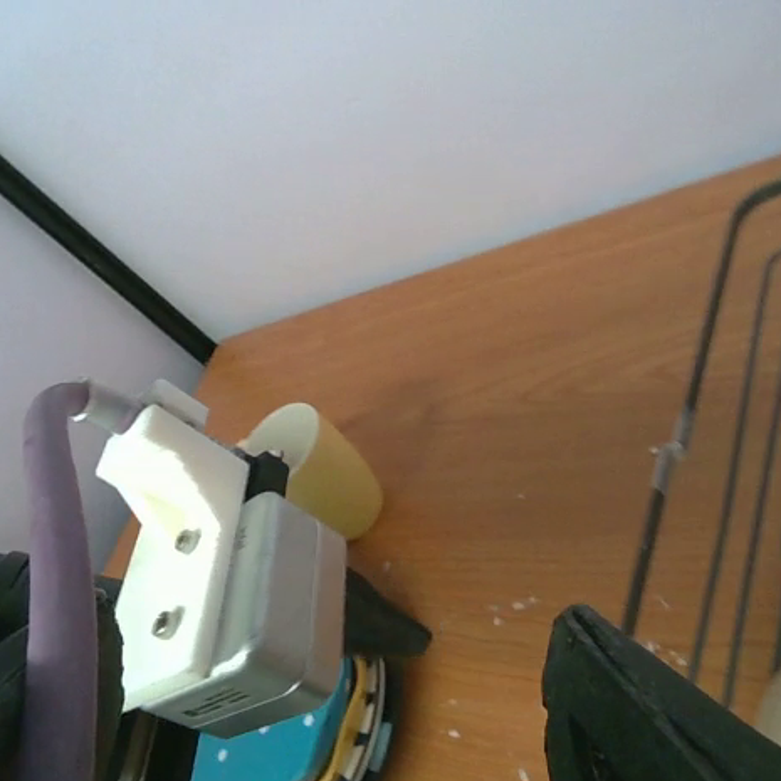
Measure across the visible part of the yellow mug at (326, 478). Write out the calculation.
Real size ≈ 11.9 cm
Edges: (266, 417), (371, 523)
Size in the image = √((371 − 266)² + (523 − 417)²) = 149 px
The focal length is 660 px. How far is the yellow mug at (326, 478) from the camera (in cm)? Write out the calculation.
Depth = focal length × real size / size in the image = 660 × 11.9 / 149 = 52.7 cm
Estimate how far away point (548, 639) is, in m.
0.39
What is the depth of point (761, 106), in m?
0.47
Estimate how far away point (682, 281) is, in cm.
48.1
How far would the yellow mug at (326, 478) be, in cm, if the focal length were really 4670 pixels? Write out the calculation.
Depth = focal length × real size / size in the image = 4670 × 11.9 / 149 = 373.0 cm
